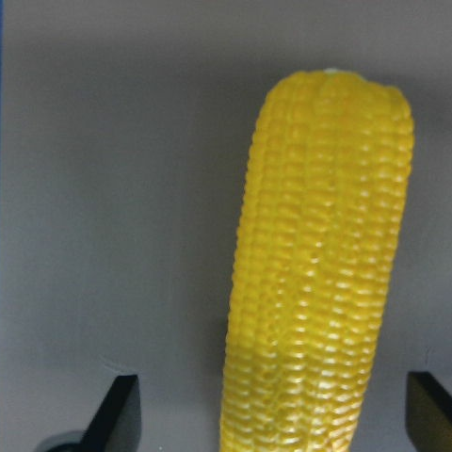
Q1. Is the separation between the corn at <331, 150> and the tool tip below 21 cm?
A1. Yes.

